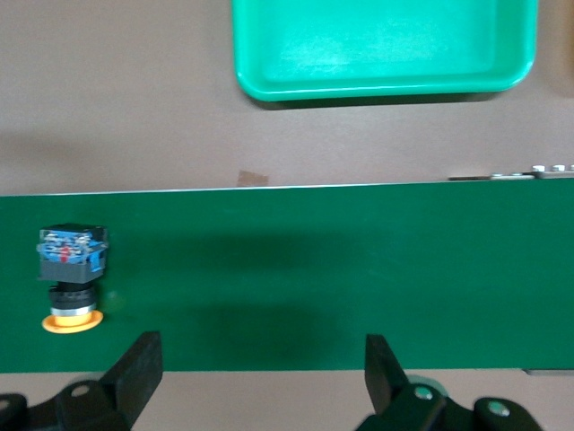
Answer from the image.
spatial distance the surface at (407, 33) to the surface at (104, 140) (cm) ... 30.3
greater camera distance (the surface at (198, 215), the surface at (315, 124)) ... surface at (315, 124)
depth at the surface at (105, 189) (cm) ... 34.4
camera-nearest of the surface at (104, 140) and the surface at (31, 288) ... surface at (31, 288)
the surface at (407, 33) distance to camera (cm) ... 31.2
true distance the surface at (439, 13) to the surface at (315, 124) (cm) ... 14.7
